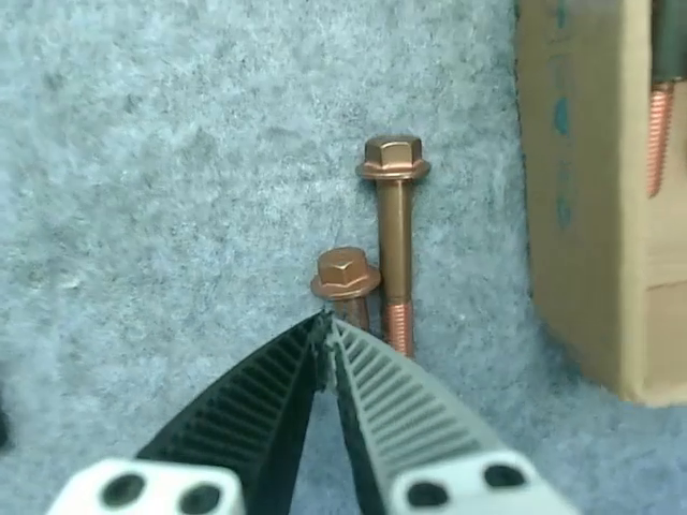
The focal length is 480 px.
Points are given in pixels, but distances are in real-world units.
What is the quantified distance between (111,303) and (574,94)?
0.139 m

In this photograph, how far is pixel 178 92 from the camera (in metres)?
0.135

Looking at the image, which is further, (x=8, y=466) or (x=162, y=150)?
(x=8, y=466)

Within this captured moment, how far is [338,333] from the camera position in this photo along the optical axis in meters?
0.124

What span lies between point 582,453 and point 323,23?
0.165m

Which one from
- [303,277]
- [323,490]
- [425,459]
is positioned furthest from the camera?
[323,490]

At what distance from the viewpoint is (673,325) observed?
0.439ft

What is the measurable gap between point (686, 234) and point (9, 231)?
0.204 m

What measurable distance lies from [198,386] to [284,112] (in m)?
0.092

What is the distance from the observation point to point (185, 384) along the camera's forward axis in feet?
0.521

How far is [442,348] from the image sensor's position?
0.520 feet

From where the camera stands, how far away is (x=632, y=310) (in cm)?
9.9

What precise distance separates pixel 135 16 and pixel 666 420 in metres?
0.210

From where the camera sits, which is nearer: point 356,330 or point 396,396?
point 396,396

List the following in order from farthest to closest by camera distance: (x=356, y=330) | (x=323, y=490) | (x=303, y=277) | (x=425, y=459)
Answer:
1. (x=323, y=490)
2. (x=303, y=277)
3. (x=356, y=330)
4. (x=425, y=459)

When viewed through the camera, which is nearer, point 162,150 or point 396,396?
point 396,396

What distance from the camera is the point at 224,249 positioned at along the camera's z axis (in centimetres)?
14.7

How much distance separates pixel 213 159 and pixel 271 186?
0.059 feet

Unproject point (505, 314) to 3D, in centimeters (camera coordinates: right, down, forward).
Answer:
(5.2, 1.9, 15.6)

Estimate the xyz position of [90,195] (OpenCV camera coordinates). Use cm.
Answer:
(-7.4, -1.8, 14.1)

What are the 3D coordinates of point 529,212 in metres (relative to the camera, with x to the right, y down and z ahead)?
(0.055, -0.013, 0.143)

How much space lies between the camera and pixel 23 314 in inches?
5.92

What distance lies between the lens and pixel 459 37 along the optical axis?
134 millimetres
